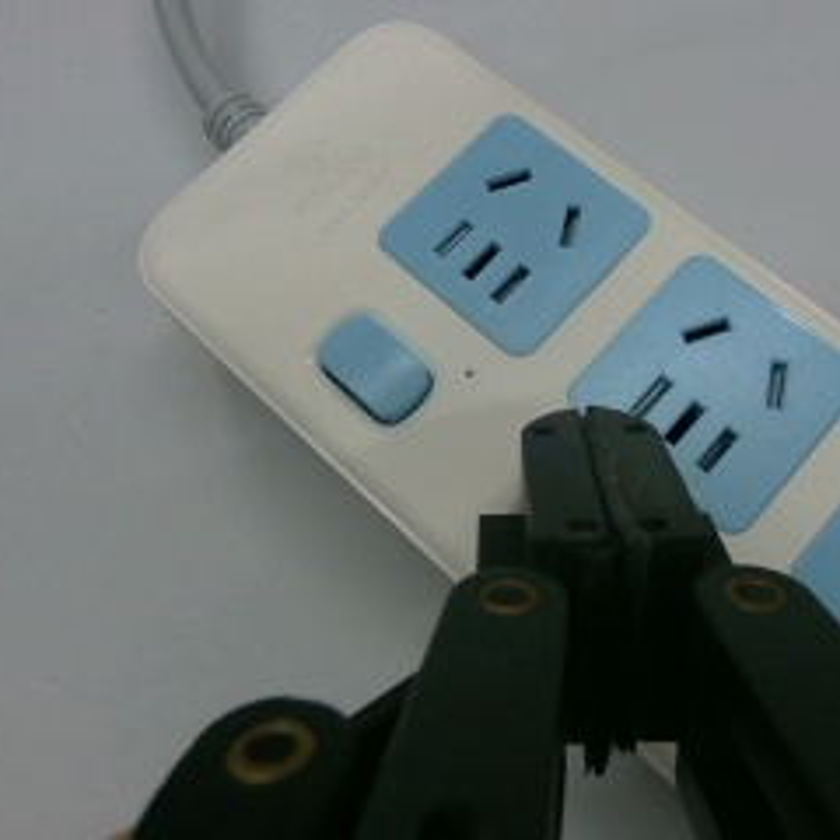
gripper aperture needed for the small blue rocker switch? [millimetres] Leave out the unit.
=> 12
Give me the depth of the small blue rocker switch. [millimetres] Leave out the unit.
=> 119
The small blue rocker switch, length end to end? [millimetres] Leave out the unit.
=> 18
